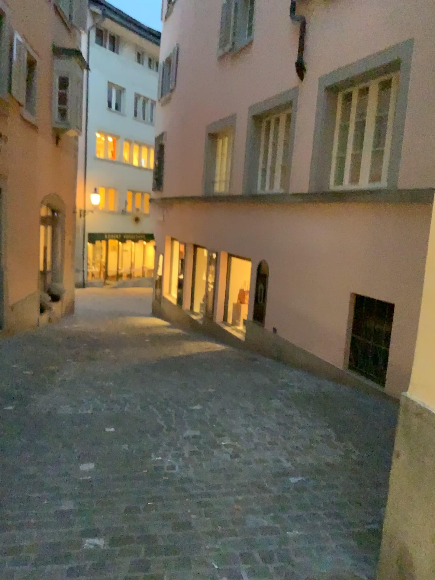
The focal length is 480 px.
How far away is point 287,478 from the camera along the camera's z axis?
121 inches

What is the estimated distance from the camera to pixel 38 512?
8.56 ft

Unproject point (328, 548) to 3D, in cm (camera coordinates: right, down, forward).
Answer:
(54, 127, 233)

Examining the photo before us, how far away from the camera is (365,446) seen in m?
3.68

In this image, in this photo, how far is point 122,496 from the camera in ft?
9.22

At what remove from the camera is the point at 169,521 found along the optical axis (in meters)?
2.55

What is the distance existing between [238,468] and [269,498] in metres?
0.44

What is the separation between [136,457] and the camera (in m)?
3.37

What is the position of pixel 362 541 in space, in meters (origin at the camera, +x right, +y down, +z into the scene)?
(0.72, 1.27, 2.39)

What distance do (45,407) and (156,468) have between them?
1748mm

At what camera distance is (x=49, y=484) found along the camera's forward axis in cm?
293

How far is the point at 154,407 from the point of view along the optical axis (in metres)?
4.56

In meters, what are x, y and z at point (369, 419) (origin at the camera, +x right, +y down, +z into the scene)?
(1.37, 1.21, 4.34)

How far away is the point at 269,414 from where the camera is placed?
4.39 meters
